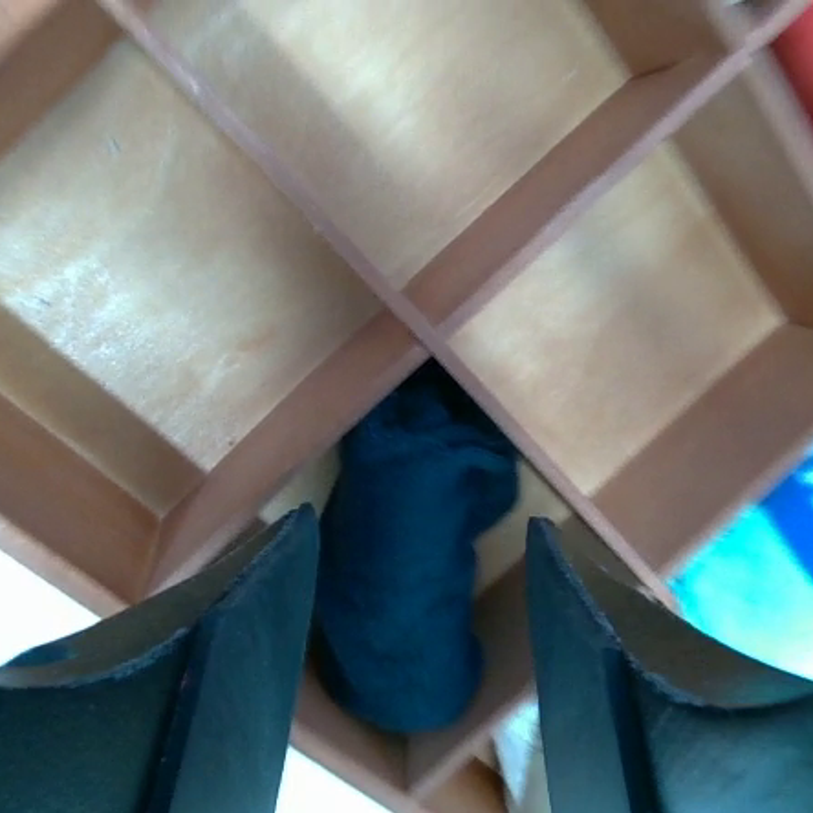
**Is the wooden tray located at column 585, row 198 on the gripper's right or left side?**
To grasp the wooden tray located at column 585, row 198, the jaws have to slide right.

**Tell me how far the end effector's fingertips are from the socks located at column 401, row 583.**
Right now, the socks located at column 401, row 583 is 2 centimeters from the gripper tips.

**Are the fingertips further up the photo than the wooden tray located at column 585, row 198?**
No.

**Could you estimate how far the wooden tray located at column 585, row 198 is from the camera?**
The range from the camera to the wooden tray located at column 585, row 198 is 14 centimeters.

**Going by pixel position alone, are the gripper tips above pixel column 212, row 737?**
Yes.

